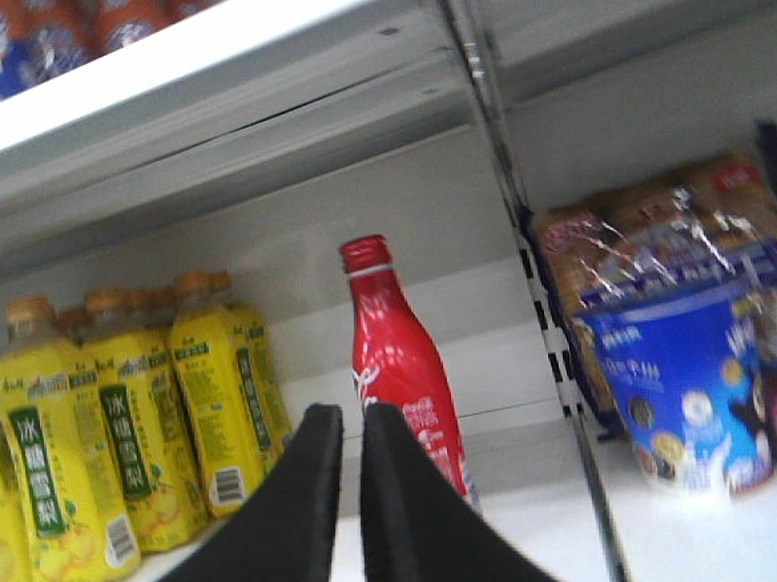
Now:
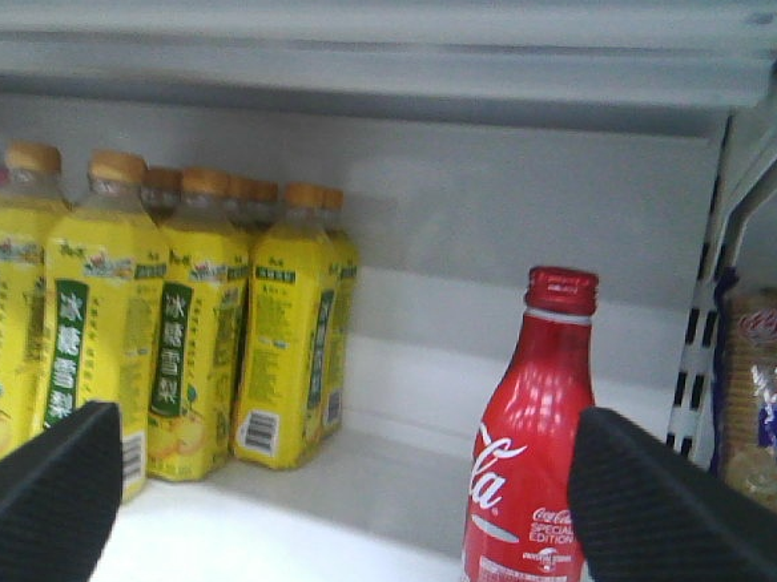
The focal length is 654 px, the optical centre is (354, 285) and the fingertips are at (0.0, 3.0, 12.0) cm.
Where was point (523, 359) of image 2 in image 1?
[357, 310]
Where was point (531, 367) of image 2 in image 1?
[363, 312]
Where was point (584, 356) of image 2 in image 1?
[396, 290]
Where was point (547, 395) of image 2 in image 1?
[379, 326]
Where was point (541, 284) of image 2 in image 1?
[348, 254]
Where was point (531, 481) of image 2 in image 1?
[392, 388]
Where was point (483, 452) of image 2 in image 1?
[359, 386]
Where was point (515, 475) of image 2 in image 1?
[380, 389]
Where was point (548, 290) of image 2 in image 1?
[353, 256]
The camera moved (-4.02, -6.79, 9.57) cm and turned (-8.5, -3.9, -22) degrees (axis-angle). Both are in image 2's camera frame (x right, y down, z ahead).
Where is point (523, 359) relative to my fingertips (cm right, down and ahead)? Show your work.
Match in image 1: (357, 310)
Lens distortion: small
Without the rotation = (357, 310) rotated by (8.5, 3.9, 22) degrees = (410, 223)
Shift in y = 223 - 359 = -136 px
Pixels from centre = 223 - 285 = -62 px
Depth = (focal length * move down - pixels from centre * move ahead) / shift = (654 * (-6.79) - (-62) * 9.57) / (-136) = (-4440.66 - (-593.34)) / (-136) = -3847.32 / (-136) = 28.3 cm
Right of the camera = (x - centre x) * depth / focal length = (523 - 354) * 28.3 / 654 = 7.3 cm
Down from the camera = (y - centre y) * depth / focal length = (359 - 285) * 28.3 / 654 = 3.2 cm
From the fingertips = (right, down, depth) - fingertips = (7.3, 3.2, 28.3) - (0.0, 3.0, 12.0) = (7.3, 0.2, 16.3) cm
Between the fingers? no
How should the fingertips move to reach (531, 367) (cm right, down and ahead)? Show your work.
Match in image 1: (363, 312)
Lens distortion: small
Without the rotation = (363, 312) rotated by (8.5, 3.9, 22) degrees = (414, 227)
Shift in y = 227 - 367 = -140 px
Pixels from centre = 227 - 285 = -58 px
Depth = (focal length * move down - pixels from centre * move ahead) / shift = (654 * (-6.79) - (-58) * 9.57) / (-140) = (-4440.66 - (-555.06)) / (-140) = -3885.6 / (-140) = 27.8 cm
Right of the camera = (x - centre x) * depth / focal length = (531 - 354) * 27.8 / 654 = 7.5 cm
Down from the camera = (y - centre y) * depth / focal length = (367 - 285) * 27.8 / 654 = 3.5 cm
From the fingertips = (right, down, depth) - fingertips = (7.5, 3.5, 27.8) - (0.0, 3.0, 12.0) = (7.5, 0.5, 15.8) cm
Between the fingers? no
